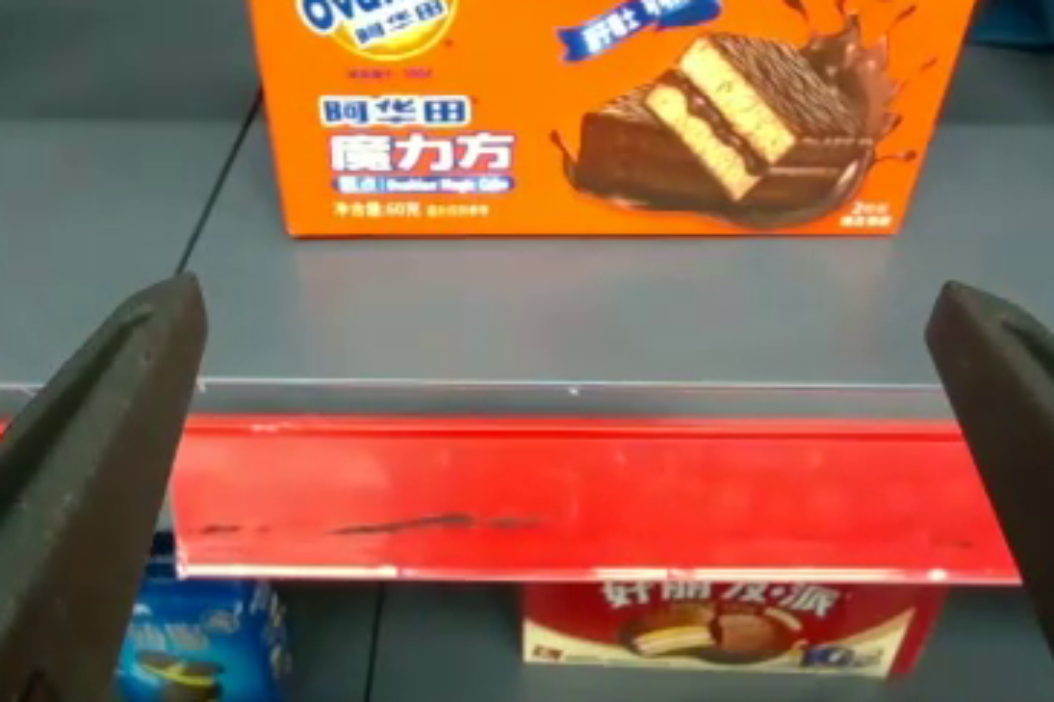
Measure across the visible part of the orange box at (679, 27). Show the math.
Actual size ≈ 18.4 cm
Edge pixels: (255, 27), (963, 27)
Size in pixels = 963 − 255 = 708 px
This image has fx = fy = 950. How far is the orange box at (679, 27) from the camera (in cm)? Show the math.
Depth = focal length × actual size ÷ size in pixels = 950 × 18.4 ÷ 708 = 24.7 cm
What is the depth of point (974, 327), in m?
0.114
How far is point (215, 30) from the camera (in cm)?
38.4
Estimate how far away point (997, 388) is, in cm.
10.9
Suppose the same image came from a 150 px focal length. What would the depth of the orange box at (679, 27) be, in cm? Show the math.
Depth = focal length × actual size ÷ size in pixels = 150 × 18.4 ÷ 708 = 3.9 cm
